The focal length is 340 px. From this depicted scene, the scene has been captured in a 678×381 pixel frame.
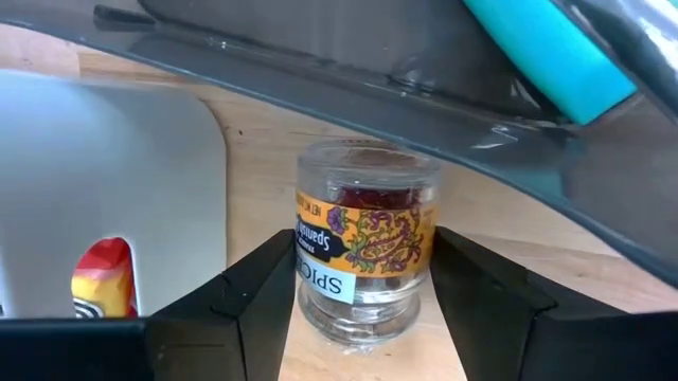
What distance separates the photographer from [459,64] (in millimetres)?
91

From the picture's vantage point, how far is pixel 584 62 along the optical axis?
72mm

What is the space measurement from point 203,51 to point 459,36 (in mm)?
79

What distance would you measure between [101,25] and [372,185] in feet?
0.38

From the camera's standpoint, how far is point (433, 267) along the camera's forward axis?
100 millimetres

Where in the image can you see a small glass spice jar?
(364, 249)

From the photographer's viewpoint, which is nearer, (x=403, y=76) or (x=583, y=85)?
(x=583, y=85)

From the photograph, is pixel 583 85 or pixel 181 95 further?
pixel 181 95

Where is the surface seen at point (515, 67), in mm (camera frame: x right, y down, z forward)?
(46, -31, 88)

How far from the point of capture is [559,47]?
0.237ft

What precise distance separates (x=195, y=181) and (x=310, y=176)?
2.12 inches

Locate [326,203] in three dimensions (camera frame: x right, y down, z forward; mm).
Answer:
(-2, 4, 82)

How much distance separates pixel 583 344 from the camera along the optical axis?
48 millimetres

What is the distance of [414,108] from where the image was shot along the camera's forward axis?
9.9 centimetres

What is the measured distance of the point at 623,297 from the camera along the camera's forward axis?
9.6 cm

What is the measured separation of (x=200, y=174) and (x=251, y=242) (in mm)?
30

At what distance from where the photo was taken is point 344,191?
3.16 inches
